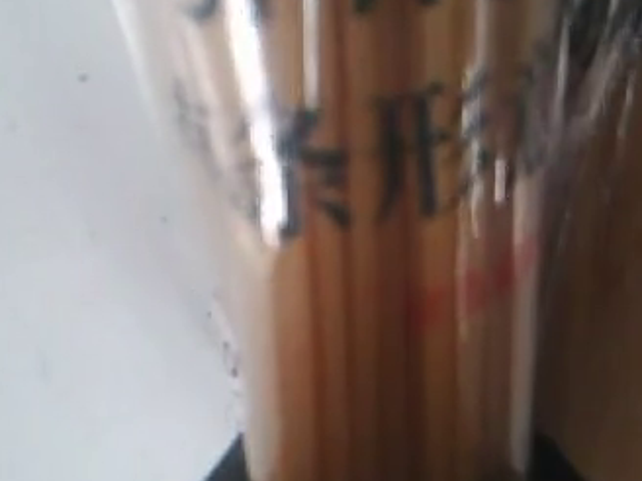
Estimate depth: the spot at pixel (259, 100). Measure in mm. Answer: 78 mm
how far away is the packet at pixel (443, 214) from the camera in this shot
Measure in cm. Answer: 8.1 cm
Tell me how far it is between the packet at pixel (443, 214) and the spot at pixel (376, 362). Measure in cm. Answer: 1.5 cm
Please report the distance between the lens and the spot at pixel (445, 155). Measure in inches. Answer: 3.1 in
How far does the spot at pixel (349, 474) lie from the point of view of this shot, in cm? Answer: 8.9 cm
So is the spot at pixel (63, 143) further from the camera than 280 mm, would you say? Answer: no
